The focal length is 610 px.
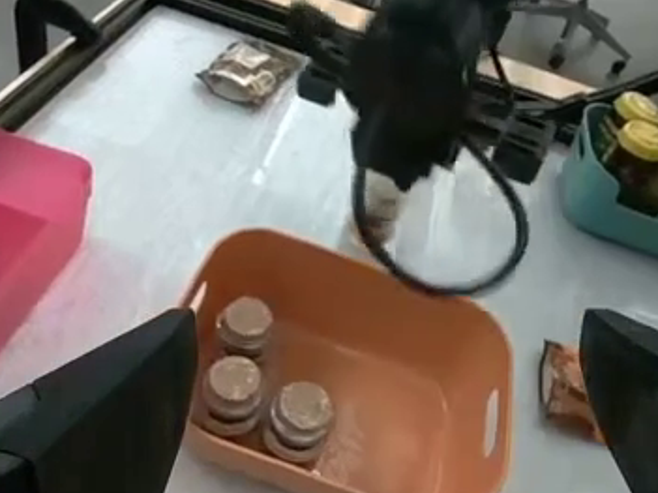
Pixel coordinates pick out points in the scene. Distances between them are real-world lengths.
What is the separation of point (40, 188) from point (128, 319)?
0.12m

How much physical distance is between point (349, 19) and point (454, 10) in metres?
0.57

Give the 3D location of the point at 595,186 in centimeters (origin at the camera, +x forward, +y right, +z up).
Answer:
(58.4, 25.9, 5.8)

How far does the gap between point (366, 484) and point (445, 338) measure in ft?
0.36

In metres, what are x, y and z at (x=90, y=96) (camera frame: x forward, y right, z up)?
(0.589, -0.231, 0.146)

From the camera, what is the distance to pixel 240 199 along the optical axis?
1.770 ft

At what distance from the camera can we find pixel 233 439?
0.36 meters

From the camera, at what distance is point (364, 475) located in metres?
0.39

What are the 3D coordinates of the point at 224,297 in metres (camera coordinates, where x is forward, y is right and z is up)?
(0.419, -0.072, -0.034)

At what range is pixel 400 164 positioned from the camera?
1.208 feet

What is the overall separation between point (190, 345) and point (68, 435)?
0.04m

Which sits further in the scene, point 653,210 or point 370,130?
point 653,210

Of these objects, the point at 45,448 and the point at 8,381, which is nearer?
the point at 45,448

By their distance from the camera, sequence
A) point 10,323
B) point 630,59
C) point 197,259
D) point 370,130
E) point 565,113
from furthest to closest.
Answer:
1. point 630,59
2. point 565,113
3. point 197,259
4. point 10,323
5. point 370,130

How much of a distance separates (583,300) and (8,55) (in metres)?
2.03

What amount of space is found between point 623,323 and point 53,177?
0.43 m

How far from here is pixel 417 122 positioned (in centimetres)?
33.4

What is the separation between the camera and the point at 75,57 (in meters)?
0.61

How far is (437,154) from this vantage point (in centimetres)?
35.5

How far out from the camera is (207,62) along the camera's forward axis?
673mm

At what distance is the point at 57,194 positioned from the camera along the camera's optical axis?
0.45 meters

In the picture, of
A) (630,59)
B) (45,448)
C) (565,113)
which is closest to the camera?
(45,448)
